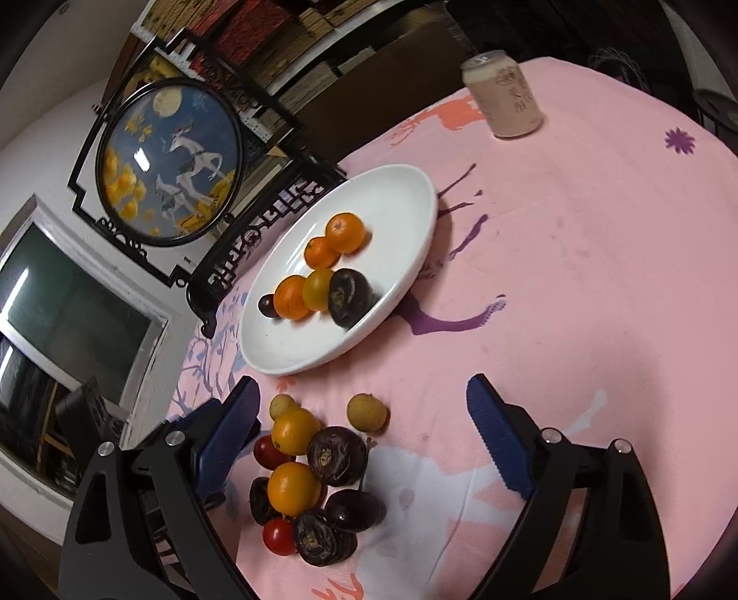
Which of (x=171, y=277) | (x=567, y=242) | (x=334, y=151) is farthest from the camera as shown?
(x=334, y=151)

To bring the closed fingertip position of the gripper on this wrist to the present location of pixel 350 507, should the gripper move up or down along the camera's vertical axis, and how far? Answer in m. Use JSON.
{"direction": "down", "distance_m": 0.073}

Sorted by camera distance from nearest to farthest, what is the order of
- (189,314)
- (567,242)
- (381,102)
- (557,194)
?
(567,242), (557,194), (381,102), (189,314)

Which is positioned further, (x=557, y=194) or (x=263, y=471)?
(x=263, y=471)

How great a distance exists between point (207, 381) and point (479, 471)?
0.418 m

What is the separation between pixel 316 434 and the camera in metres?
0.170

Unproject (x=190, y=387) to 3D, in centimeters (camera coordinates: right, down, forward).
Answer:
(-32.7, 15.9, 43.9)

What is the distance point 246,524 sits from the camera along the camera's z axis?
17.8 centimetres

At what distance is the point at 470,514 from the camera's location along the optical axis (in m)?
0.102

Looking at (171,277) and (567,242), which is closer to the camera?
(567,242)

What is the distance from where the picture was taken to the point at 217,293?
1.734 ft

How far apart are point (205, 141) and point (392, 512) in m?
0.518

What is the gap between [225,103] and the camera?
0.325 m

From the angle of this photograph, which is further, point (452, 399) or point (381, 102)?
point (381, 102)

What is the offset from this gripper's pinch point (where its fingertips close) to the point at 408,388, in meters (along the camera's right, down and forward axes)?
(0.026, 0.018, 0.041)

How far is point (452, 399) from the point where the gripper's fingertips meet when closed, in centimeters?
5.4

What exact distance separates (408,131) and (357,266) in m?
0.293

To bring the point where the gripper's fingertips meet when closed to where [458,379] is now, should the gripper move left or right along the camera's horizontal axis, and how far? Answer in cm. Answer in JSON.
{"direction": "right", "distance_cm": 5.2}

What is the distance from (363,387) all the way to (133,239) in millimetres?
514

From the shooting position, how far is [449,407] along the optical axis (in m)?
0.145

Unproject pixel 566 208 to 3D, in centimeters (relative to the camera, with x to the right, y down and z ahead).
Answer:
(13.9, -6.4, 15.4)

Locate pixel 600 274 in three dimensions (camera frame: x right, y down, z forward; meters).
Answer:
(0.132, -0.015, 0.118)

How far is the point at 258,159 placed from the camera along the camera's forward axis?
110.1cm

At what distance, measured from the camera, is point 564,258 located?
14.1cm

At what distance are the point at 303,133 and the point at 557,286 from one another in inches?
16.38

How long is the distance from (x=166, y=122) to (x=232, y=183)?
17.4cm

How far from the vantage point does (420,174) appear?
9.31 inches
